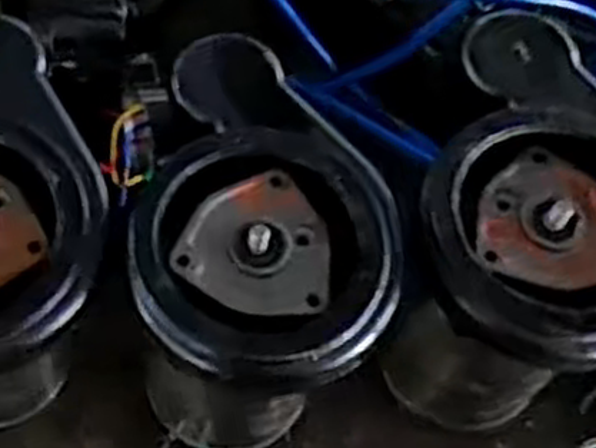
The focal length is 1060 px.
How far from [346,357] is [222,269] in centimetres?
6.3

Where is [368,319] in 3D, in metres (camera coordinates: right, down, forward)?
(0.028, 0.039, 0.451)

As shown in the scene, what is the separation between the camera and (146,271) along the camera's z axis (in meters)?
0.443

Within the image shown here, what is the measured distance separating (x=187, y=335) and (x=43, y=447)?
19.9cm

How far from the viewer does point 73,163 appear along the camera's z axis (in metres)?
0.465

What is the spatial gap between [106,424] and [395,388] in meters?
0.163

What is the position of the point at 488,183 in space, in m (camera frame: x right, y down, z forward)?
(0.083, -0.018, 0.491)

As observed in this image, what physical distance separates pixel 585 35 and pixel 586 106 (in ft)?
0.624

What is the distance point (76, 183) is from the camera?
461 millimetres

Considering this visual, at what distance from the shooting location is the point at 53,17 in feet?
1.977

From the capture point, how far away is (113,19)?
611 mm

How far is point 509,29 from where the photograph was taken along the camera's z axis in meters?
0.520

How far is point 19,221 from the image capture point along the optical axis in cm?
45.5

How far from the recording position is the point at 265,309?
454mm

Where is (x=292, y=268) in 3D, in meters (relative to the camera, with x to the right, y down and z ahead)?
(-0.003, 0.019, 0.462)

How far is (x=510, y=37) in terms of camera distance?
0.517 m
